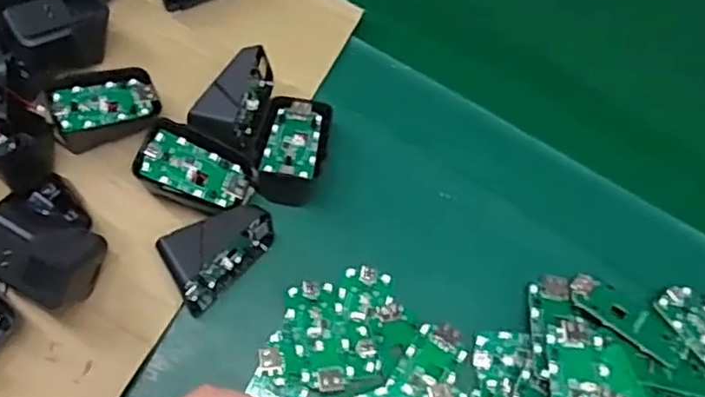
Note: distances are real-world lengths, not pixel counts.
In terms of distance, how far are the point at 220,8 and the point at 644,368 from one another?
1.166 ft

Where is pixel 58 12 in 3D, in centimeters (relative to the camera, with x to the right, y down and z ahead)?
(-19.2, -12.2, 40.0)

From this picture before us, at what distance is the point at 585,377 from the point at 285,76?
0.260 m

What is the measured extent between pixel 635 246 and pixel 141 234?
0.976 ft

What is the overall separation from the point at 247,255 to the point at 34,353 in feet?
0.453

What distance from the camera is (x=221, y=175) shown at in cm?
39.8

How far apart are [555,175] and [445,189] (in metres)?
0.066

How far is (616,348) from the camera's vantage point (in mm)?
381

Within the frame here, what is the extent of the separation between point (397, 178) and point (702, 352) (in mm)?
190

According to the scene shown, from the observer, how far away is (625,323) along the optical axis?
1.289ft

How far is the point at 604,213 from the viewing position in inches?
16.46

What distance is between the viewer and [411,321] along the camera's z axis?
387 mm

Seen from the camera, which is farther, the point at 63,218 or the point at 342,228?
the point at 342,228

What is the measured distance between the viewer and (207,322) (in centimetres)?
38.1

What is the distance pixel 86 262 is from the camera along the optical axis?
353 mm

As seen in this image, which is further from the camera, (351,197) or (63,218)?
(351,197)

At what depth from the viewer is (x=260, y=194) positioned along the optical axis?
1.370 ft

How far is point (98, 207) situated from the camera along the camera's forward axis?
401 mm

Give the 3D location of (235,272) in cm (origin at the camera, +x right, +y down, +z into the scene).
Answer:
(-7.3, 4.5, 39.2)

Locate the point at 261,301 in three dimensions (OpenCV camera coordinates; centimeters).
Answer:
(-5.6, 6.2, 38.8)
